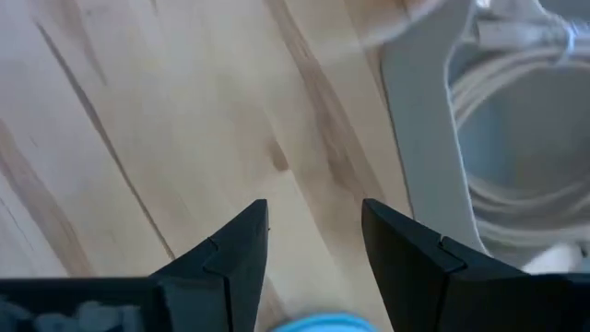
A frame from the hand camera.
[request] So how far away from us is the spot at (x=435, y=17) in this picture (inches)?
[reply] 7.2
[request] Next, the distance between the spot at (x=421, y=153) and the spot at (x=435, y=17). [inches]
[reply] 3.5
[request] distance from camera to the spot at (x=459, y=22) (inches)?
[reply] 6.6
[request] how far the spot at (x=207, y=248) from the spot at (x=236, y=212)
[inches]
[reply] 4.4
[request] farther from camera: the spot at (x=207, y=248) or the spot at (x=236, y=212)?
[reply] spot at (x=236, y=212)
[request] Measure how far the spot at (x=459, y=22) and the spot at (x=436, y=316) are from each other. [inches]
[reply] 6.5
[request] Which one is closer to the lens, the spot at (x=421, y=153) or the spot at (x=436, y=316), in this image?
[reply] spot at (x=436, y=316)
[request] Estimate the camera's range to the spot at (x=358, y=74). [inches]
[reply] 8.4
